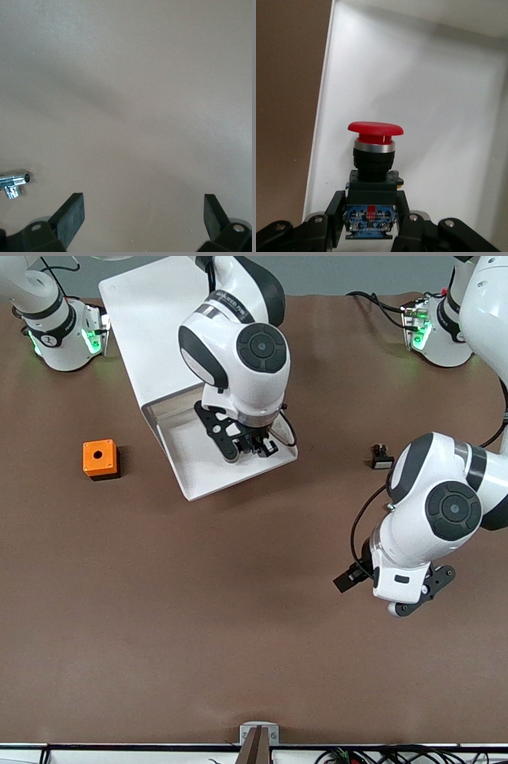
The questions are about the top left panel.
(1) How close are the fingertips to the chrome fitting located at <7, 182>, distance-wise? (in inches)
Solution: The fingertips are 10.6 inches from the chrome fitting located at <7, 182>.
